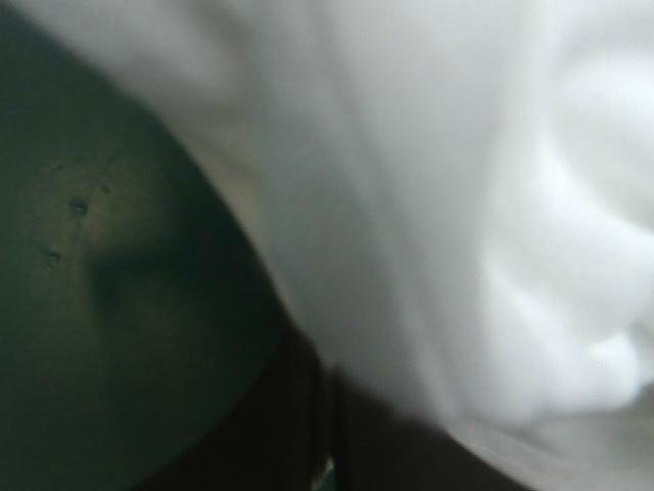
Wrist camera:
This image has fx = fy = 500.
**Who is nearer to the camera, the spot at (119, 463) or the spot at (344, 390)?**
the spot at (344, 390)

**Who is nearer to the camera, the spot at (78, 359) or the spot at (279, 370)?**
the spot at (279, 370)

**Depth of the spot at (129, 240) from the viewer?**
around 11 centimeters

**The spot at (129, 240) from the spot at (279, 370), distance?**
around 5 centimeters

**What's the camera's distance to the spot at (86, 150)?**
around 10 centimeters

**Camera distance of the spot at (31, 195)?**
around 11 centimeters

